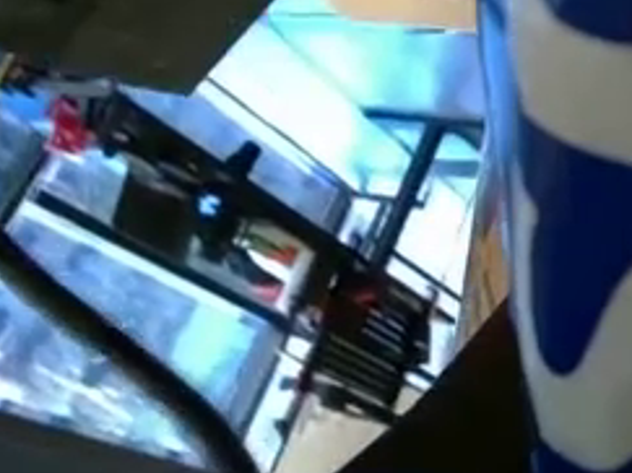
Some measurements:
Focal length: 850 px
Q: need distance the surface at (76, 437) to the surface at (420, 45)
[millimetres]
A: Best guess: 2413 mm.
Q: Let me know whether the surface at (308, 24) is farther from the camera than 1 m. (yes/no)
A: Yes
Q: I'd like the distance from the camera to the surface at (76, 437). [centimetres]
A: Somewhere near 407.4 cm.
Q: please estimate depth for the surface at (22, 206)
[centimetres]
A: The camera is 372.9 cm from the surface at (22, 206).
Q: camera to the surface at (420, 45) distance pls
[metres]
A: About 2.795 m from the camera.
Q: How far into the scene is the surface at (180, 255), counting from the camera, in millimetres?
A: About 2703 mm from the camera.
